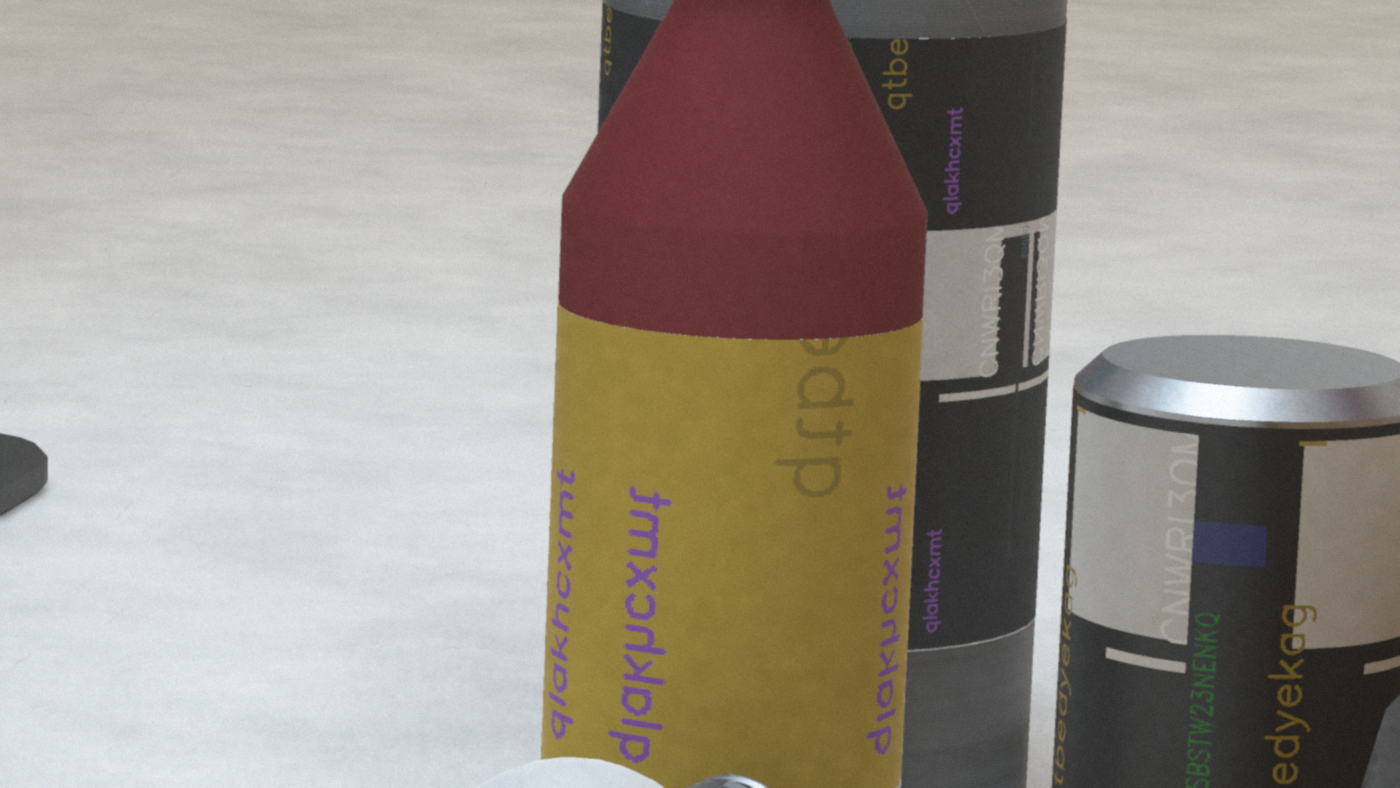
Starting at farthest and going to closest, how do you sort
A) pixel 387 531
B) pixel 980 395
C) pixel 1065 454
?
pixel 1065 454 → pixel 387 531 → pixel 980 395

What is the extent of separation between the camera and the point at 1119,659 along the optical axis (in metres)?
0.845

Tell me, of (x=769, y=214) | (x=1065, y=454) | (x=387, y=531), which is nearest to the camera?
(x=769, y=214)

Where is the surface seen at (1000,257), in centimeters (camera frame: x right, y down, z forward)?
(5.6, -2.5, 107.5)

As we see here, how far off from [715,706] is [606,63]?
0.481ft

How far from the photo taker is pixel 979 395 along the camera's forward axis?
107.7cm

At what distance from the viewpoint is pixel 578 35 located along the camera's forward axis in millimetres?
2319

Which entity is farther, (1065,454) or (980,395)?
(1065,454)

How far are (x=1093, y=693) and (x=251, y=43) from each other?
56.38 inches

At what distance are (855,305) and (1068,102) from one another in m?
1.191

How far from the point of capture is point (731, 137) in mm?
991

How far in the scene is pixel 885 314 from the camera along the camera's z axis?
1001mm

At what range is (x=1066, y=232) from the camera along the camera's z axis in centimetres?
185.9

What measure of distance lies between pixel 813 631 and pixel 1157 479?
0.174 metres

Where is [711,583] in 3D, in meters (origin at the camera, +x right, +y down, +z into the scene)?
(0.002, 0.033, 0.997)

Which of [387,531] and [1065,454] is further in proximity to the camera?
[1065,454]

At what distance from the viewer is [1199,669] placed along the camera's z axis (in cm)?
83.8

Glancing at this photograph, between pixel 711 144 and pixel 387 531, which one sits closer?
pixel 711 144

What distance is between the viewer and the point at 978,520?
42.60 inches

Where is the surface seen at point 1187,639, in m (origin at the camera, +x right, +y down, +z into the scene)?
(0.071, 0.036, 0.838)

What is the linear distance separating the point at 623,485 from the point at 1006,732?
13.2cm

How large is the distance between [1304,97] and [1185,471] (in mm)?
1400

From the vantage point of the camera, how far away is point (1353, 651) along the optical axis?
84.1 cm
